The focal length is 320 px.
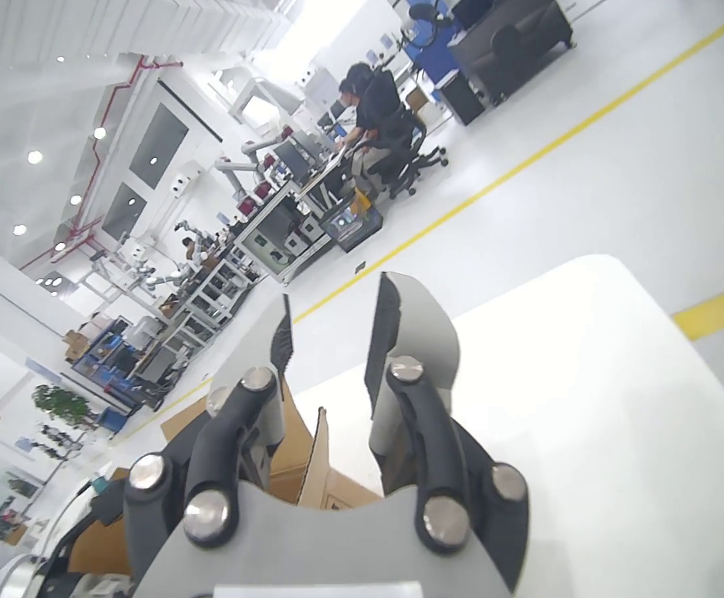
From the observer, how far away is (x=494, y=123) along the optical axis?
2815 millimetres

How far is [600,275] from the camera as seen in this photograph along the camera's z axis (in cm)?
42.0

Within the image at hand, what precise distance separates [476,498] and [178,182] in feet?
22.60

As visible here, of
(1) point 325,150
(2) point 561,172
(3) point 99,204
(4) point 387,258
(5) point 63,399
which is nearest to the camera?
(2) point 561,172

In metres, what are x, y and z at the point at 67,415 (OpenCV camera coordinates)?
(-4.676, 1.862, 4.408)

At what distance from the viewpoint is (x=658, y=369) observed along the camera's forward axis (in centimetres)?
30.3

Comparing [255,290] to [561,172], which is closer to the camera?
[561,172]

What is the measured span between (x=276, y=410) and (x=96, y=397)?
248.23 inches

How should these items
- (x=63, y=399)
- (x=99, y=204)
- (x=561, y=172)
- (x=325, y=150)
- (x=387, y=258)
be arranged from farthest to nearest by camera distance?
(x=99, y=204), (x=63, y=399), (x=325, y=150), (x=387, y=258), (x=561, y=172)

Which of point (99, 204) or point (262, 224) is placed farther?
point (99, 204)

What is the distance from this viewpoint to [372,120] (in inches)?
112.67

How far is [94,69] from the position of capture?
370.2cm

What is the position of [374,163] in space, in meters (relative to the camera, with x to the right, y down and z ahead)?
(0.098, -1.295, 3.050)

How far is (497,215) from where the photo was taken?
6.155 feet

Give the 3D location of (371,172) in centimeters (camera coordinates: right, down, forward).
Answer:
(6.8, -125.6, 316.1)

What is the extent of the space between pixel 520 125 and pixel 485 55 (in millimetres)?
917

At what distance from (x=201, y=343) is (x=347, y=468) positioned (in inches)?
198.07

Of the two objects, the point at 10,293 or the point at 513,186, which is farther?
the point at 10,293

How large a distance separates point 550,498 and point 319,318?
2389 mm

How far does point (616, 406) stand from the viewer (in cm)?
31.1

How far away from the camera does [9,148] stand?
12.173ft

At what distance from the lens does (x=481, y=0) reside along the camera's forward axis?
272.7 cm

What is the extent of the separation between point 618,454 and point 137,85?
23.251ft
